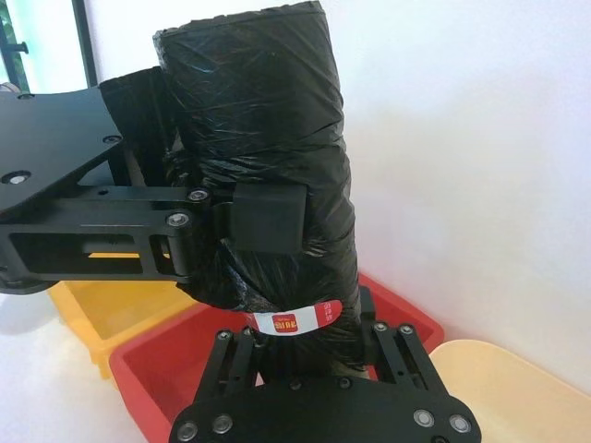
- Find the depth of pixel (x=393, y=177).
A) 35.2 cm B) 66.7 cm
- A)
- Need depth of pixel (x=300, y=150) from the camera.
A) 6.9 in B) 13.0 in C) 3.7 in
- C)
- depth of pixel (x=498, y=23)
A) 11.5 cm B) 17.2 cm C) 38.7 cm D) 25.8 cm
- D)
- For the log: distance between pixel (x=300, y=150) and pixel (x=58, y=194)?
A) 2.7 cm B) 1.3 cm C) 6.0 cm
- C)
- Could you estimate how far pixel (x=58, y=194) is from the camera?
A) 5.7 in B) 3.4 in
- B)
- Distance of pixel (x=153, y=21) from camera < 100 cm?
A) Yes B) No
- A)
